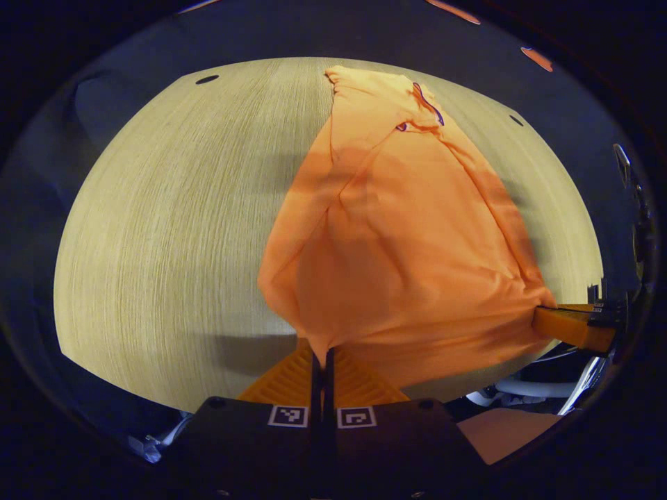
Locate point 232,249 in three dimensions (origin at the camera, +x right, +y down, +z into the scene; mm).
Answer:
(-83, -1, 170)

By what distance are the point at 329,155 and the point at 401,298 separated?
169 mm

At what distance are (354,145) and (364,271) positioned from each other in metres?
0.154

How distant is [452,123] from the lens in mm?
263

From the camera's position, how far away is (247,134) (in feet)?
0.717

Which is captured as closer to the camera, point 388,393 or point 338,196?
point 388,393

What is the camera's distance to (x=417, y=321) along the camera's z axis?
0.504 ft

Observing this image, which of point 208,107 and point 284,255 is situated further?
point 208,107

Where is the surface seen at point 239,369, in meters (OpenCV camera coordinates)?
(-0.072, 0.105, 0.138)

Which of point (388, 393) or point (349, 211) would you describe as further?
point (349, 211)

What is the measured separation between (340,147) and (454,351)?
0.819 ft

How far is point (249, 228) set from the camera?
0.178 meters

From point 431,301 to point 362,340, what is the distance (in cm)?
6.2

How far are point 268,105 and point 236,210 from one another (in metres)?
0.204

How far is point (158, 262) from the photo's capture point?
157 mm

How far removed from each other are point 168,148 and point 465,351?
0.430 metres

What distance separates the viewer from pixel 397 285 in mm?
161

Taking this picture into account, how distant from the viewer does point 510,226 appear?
0.193m

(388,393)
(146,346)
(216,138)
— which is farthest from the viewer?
(216,138)

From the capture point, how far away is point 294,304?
157 mm

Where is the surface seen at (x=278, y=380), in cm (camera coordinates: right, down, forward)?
(-2.8, 7.7, 9.5)

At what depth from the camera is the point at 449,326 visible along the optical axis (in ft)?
0.512

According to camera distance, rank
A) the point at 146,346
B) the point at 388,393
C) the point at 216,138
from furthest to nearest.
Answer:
the point at 216,138, the point at 146,346, the point at 388,393
